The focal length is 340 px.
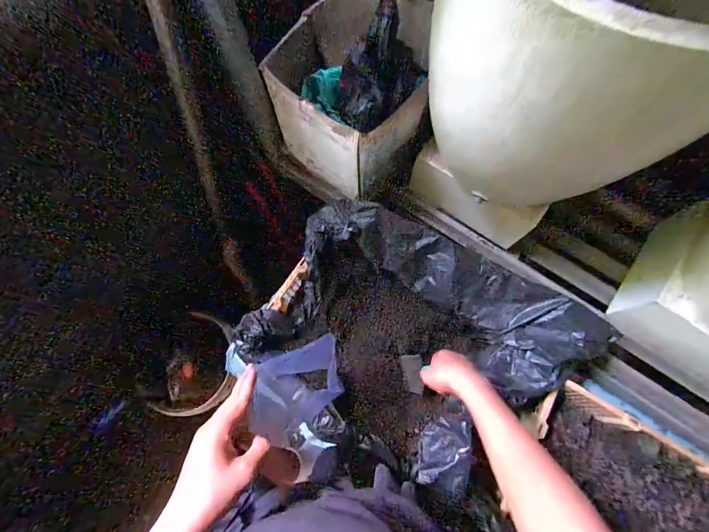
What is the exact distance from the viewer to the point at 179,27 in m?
0.583

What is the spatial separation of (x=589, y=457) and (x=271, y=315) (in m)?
0.713

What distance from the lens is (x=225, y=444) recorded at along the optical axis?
36.9 centimetres

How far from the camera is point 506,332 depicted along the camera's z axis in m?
0.719

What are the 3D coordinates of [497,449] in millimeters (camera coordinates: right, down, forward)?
(178, 228, 424)

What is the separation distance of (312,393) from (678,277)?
0.770 m

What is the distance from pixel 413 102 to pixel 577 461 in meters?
0.808

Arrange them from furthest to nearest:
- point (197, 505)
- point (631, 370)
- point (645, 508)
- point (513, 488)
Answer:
point (631, 370)
point (645, 508)
point (513, 488)
point (197, 505)

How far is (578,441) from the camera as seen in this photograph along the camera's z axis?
0.707 m

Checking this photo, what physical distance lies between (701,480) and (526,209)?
2.040 ft

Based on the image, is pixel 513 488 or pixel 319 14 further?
pixel 319 14

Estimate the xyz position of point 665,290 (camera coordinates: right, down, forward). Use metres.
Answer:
(0.632, 0.049, 0.693)

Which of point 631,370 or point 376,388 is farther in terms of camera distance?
point 631,370

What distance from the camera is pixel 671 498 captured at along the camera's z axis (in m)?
0.628

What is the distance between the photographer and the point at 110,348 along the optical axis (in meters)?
0.925

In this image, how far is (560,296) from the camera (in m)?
0.683

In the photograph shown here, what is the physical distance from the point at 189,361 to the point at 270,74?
0.814 metres

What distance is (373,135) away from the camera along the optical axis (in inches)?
26.09

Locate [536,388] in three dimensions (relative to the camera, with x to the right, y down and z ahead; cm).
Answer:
(36.6, 24.7, 68.7)

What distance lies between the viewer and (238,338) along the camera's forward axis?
705mm

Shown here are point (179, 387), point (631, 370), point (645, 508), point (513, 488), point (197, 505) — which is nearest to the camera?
point (197, 505)

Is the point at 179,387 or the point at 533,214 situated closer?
the point at 533,214

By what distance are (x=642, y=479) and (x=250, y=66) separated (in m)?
1.129
